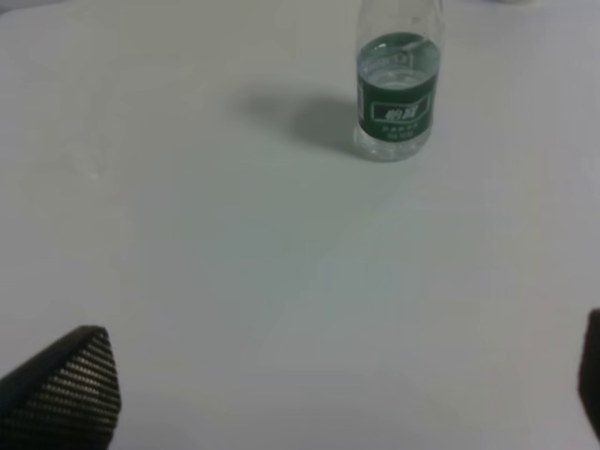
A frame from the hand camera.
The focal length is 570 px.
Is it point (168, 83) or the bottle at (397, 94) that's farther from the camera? Point (168, 83).
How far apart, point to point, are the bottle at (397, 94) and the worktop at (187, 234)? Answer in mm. Approximately 186 mm.
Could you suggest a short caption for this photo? A clear bottle with a green label stands on a plain white surface in front of a robot gripper.
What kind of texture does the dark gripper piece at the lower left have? It has a ribbed surface with rows of narrow parallel ridges.
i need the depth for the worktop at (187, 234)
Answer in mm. Approximately 436 mm.
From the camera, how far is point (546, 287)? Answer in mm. Approximately 366 mm.
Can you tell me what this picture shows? It shows a mostly empty pale surface with a clear, green-labelled bottle near the top, and dark gripper fingers at the lower left and right edges.
